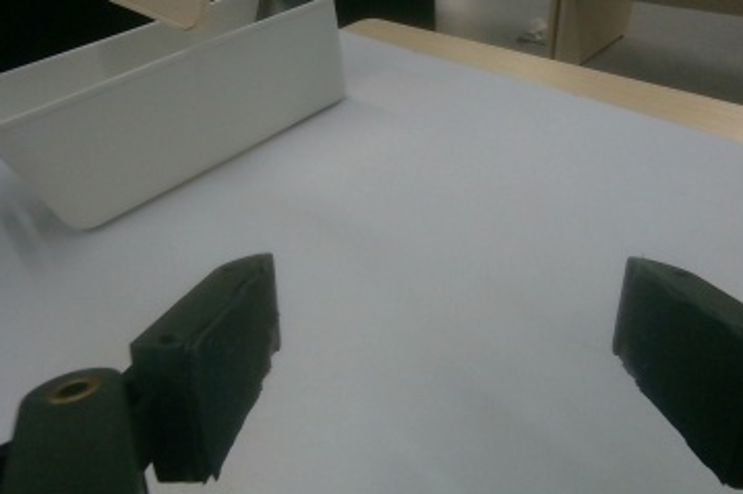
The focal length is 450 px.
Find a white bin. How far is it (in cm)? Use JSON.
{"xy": [156, 114], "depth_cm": 32.0}
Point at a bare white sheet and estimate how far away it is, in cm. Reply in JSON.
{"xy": [454, 218], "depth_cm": 29.9}
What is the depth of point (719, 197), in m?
0.285
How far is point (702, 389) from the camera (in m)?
0.074
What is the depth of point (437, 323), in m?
0.241
